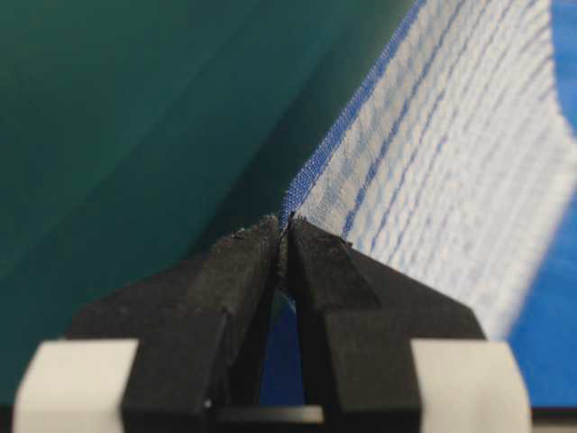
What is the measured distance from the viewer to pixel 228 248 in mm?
130

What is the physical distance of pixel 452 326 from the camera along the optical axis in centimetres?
8.8

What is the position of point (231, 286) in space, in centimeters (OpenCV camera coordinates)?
(-0.9, 1.4, 10.5)

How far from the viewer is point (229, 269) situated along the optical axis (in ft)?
0.373

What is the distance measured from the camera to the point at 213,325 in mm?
89

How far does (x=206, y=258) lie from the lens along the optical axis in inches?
4.81

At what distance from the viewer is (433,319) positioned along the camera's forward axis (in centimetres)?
9.0

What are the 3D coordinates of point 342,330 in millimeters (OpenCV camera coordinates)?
(10, 18, 88)

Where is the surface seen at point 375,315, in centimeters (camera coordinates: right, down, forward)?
(1.5, 1.6, 9.0)

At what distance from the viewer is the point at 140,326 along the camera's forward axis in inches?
3.56

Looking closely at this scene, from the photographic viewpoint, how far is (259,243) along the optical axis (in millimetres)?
133

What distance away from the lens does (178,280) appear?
0.105 meters
